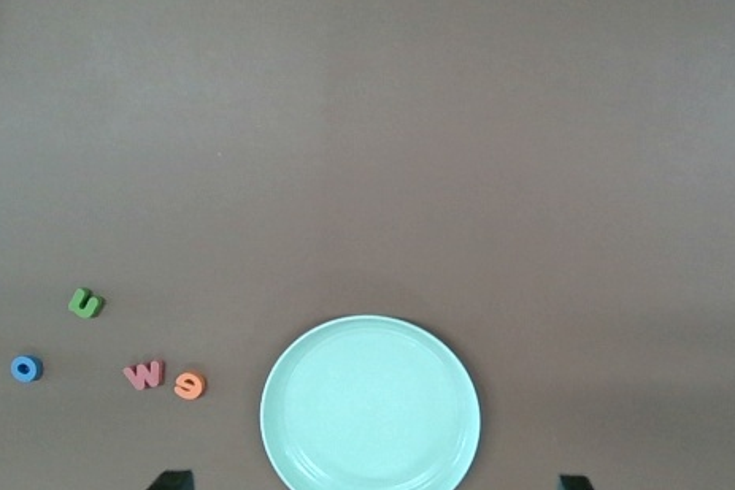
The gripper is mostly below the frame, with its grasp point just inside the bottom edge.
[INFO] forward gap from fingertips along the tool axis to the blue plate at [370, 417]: 15.5 inches
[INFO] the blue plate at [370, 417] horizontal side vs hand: Left
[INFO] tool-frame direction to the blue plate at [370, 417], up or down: Down
